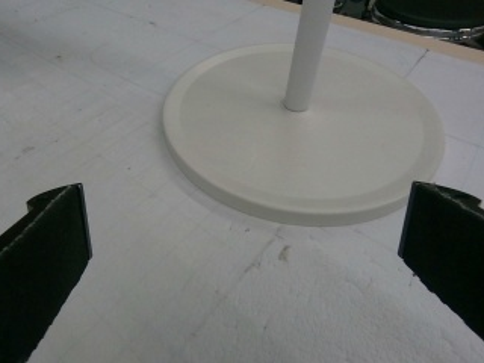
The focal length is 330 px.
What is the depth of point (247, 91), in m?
0.270
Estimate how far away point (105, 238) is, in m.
0.192
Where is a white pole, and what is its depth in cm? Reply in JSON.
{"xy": [294, 97], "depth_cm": 24.4}
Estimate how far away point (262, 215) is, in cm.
19.5
